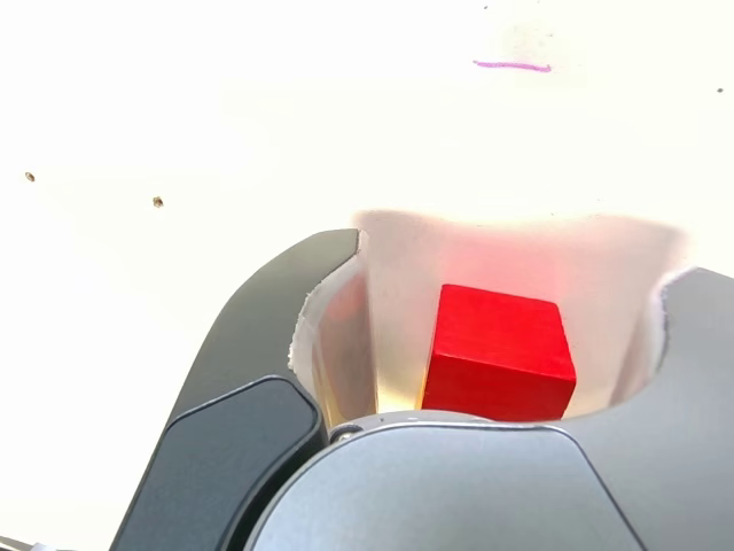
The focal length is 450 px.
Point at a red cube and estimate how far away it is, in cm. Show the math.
Position in the image: (500, 366)
Edges: (432, 345), (574, 370)
Size in the image = sqrt((574 - 432)^2 + (370 - 345)^2) = 144 px
Actual size ≈ 4.0 cm
Depth = focal length * actual size / size in the image = 450 * 4.0 / 144 = 12.5 cm
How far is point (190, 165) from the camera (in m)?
0.161
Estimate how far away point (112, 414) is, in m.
0.248
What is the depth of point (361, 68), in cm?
13.1
